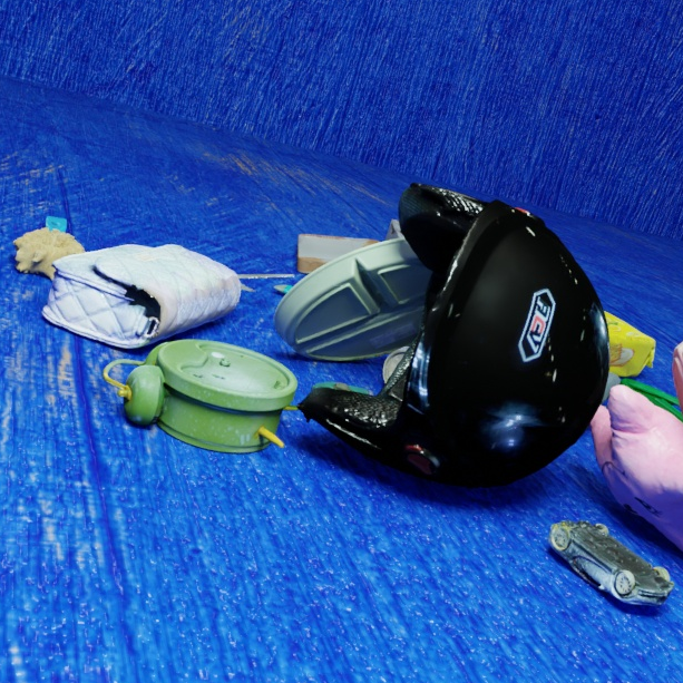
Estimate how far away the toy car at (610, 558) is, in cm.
76.7
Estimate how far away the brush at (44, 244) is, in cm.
120.0
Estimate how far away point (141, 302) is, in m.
0.997
